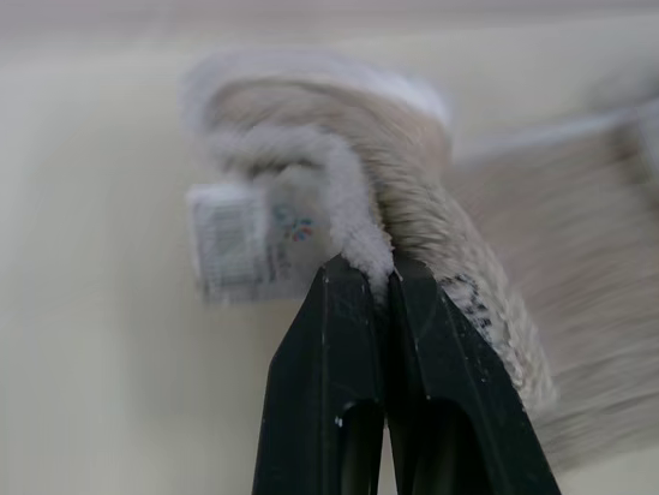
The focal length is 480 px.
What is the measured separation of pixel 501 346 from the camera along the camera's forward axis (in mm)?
96

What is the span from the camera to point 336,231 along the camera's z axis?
3.70 inches

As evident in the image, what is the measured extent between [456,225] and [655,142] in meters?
0.111

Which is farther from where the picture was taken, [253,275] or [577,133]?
[577,133]

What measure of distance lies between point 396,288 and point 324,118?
0.162 feet

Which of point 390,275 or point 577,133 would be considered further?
point 577,133

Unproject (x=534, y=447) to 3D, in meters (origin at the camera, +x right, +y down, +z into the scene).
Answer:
(0.026, 0.025, 0.060)

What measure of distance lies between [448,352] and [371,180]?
45 mm

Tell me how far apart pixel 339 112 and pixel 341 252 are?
0.121ft

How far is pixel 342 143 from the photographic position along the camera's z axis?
0.341 ft

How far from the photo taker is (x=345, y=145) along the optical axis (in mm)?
103

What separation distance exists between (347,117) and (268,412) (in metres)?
0.070

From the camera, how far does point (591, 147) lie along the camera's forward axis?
162 millimetres

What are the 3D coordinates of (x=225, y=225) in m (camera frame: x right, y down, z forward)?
(-0.024, -0.005, 0.111)

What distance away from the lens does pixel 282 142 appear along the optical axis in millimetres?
106

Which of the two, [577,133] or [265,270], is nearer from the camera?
[265,270]

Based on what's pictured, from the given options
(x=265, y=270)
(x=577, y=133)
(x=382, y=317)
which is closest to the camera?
(x=382, y=317)

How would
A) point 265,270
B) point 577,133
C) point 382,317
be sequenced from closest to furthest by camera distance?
point 382,317, point 265,270, point 577,133

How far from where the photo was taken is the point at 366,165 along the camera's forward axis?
4.06 inches

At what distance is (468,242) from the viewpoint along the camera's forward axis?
0.100 metres

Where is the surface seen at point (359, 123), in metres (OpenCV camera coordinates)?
(0.007, -0.028, 0.108)

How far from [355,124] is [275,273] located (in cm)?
3.8

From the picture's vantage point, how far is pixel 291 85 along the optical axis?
0.110 meters
